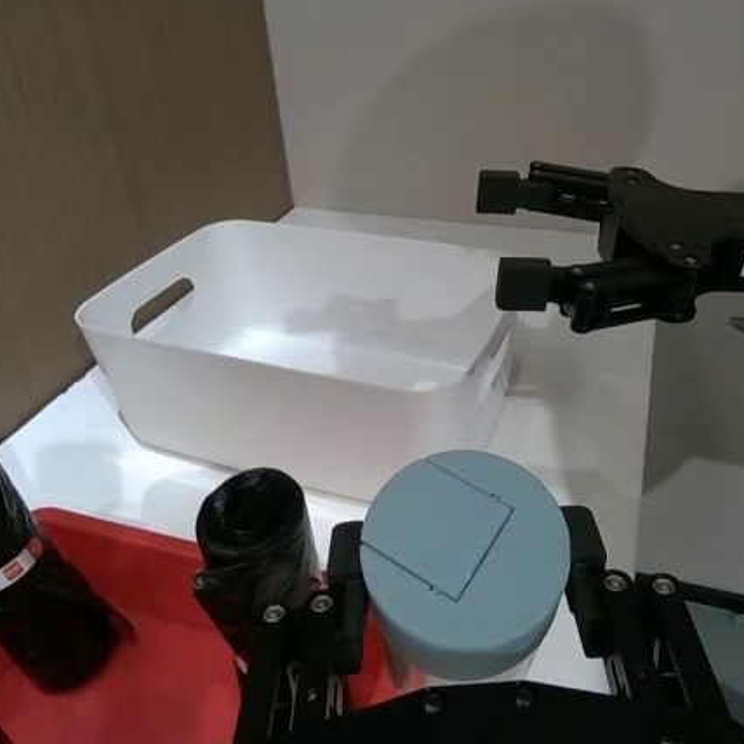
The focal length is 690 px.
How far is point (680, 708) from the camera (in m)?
0.129
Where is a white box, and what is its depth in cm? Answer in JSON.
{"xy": [325, 357], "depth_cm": 63.7}
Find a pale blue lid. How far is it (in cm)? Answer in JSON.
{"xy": [465, 534], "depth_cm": 16.5}
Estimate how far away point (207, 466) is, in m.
0.520
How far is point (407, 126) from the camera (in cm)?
83.7
